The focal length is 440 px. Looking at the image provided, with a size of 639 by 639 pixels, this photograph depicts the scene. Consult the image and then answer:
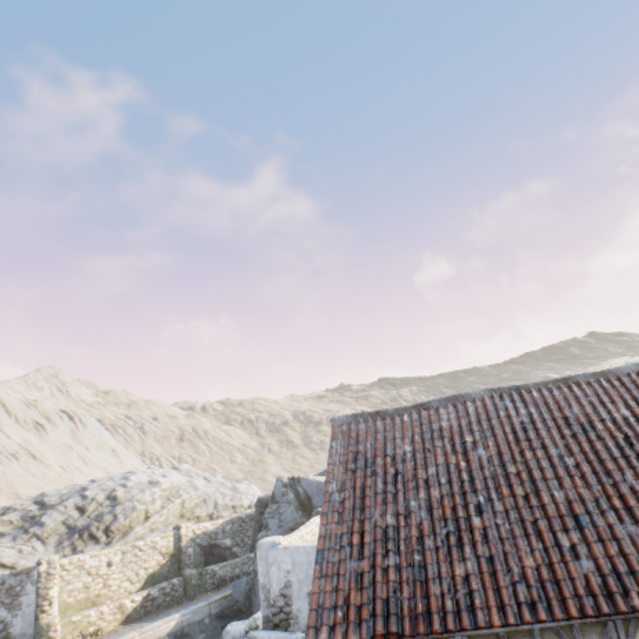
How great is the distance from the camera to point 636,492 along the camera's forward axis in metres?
6.01

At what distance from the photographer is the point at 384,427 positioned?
8.94 meters

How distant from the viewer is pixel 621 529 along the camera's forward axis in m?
5.70

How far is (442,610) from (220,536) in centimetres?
2208

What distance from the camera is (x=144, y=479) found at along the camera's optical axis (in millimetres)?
33134

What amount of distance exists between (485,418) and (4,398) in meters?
92.8

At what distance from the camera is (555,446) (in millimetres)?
7164

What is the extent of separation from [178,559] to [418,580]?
2060 cm

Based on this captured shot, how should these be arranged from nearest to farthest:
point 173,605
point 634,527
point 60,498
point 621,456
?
point 634,527 < point 621,456 < point 173,605 < point 60,498

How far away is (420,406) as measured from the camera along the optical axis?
9.05 metres

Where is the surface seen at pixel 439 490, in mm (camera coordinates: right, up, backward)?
(2054, -2887, -7205)

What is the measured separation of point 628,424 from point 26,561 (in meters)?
27.9

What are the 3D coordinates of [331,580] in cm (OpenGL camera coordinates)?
(23, -386, -652)

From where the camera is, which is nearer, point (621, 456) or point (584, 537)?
point (584, 537)

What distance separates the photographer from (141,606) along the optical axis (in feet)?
66.9

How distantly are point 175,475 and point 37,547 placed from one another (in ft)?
34.1

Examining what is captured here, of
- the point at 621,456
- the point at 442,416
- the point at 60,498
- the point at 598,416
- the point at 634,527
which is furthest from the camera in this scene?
the point at 60,498

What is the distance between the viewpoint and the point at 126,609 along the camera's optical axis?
19.9 meters

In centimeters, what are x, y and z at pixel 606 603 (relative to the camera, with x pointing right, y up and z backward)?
(352, -349, -504)

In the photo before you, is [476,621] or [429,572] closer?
[476,621]

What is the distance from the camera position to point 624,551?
5412 mm

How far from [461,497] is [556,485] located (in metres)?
1.49
